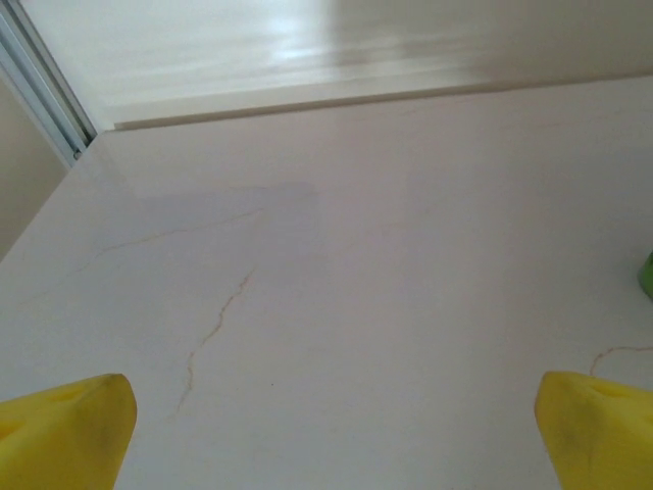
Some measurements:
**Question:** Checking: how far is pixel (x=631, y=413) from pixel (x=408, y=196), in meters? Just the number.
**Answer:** 0.255

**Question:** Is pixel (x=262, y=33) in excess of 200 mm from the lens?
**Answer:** yes

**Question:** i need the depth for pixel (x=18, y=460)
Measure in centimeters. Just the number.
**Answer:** 6.2

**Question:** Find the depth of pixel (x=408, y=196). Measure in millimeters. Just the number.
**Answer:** 314

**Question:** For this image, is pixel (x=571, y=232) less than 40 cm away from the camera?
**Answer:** yes

